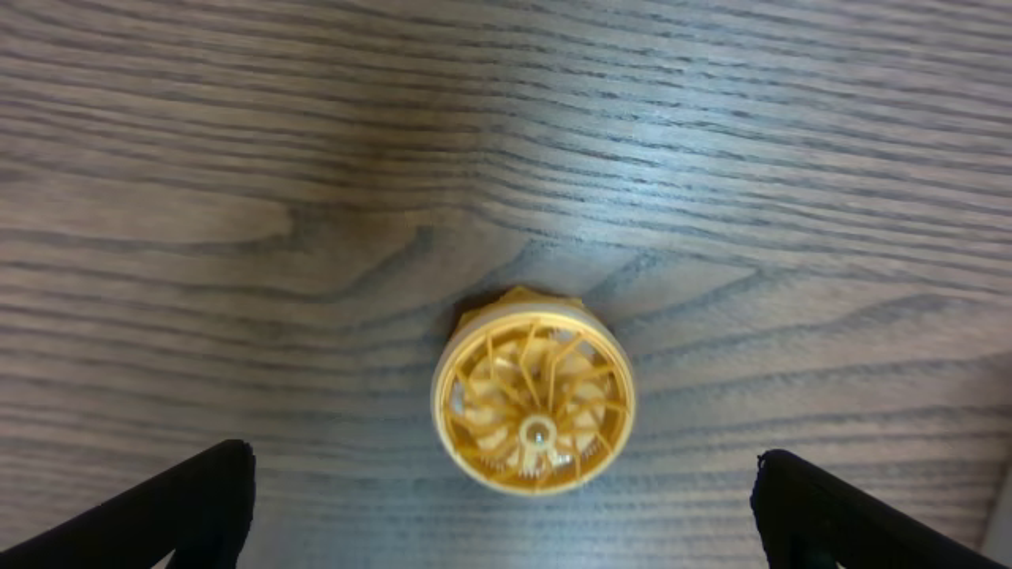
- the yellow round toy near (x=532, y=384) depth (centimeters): 12
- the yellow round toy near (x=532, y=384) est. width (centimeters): 5
